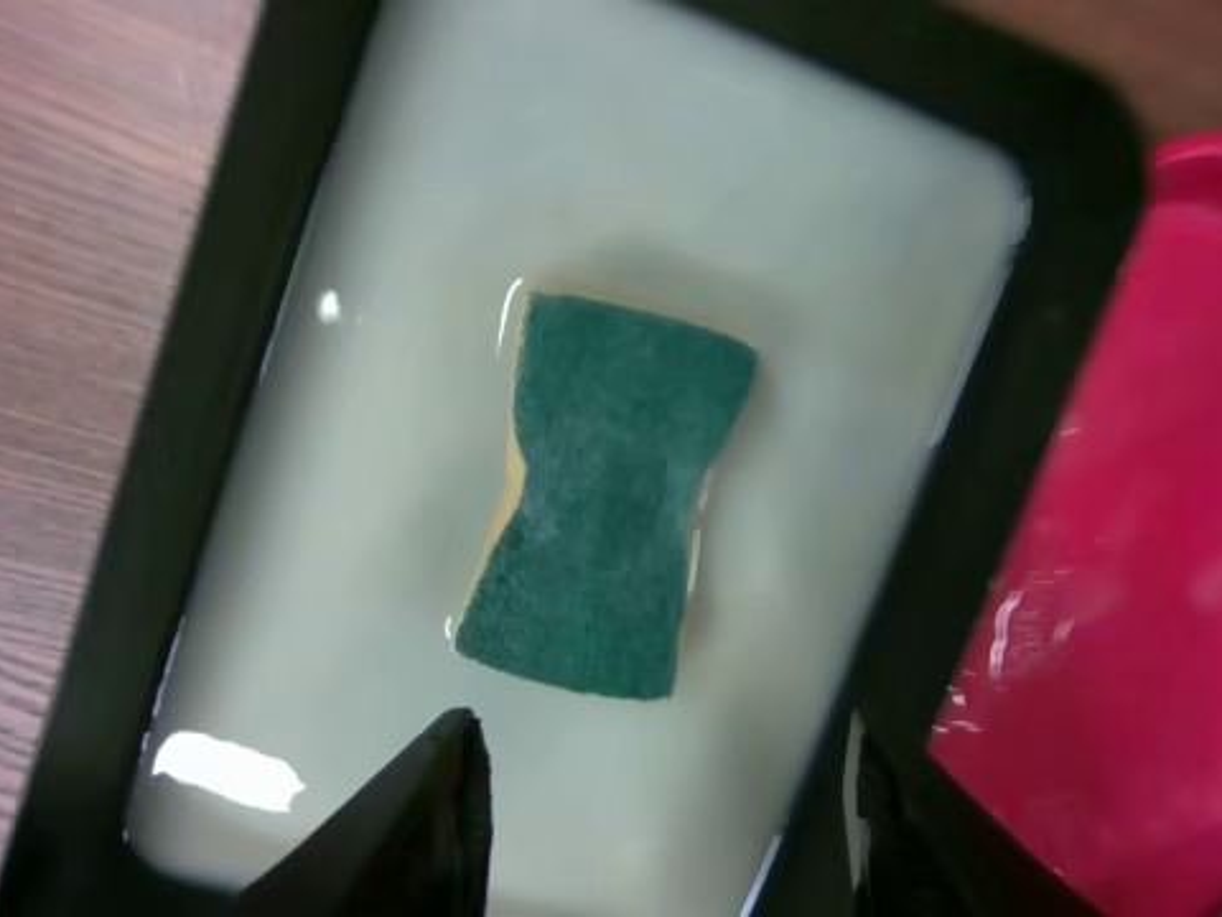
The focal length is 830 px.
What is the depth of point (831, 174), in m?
0.213
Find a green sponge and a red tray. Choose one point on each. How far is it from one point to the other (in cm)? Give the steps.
Green sponge: at (630, 378), depth ≈ 18.7 cm
Red tray: at (1139, 729), depth ≈ 24.6 cm
Difference in the image plane ≈ 18.0 cm
Depth difference = 24.6 - 18.7 = 5.9 cm
Total distance = √(difference in the image plane² + depth difference²) = √(18.0² + 5.9²) = 18.9 cm
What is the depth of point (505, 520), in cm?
19.5
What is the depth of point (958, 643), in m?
0.195
